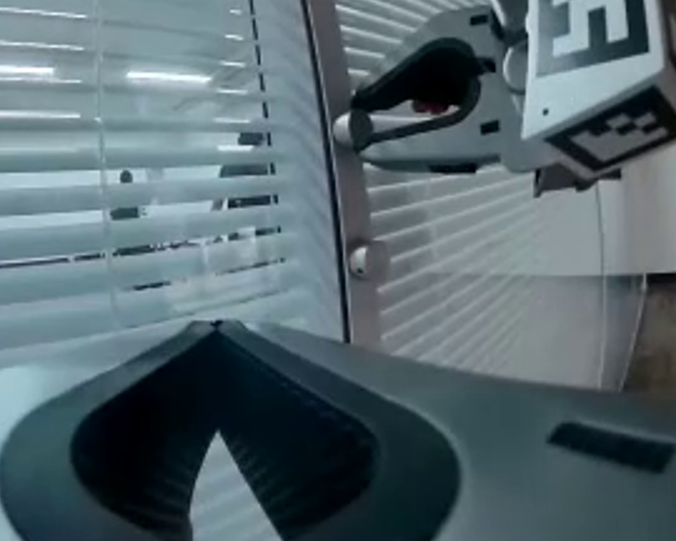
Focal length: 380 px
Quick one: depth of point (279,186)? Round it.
25 cm
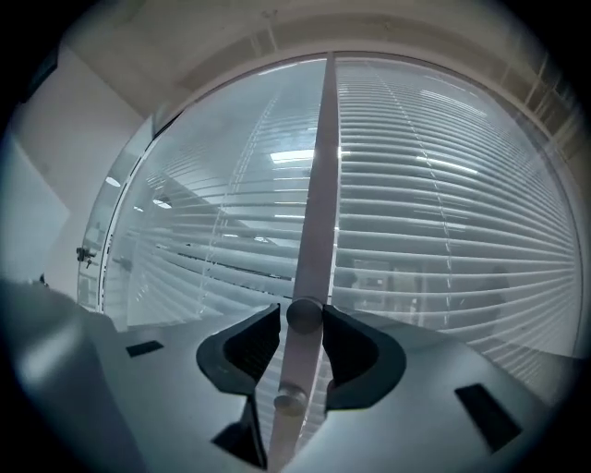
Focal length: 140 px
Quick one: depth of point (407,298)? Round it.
12 cm
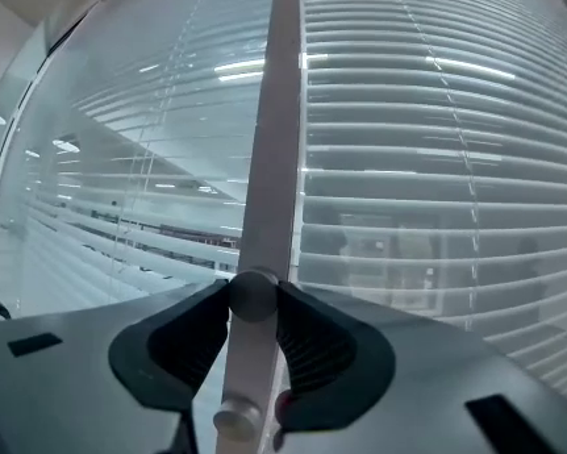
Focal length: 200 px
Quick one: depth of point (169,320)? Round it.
7 cm
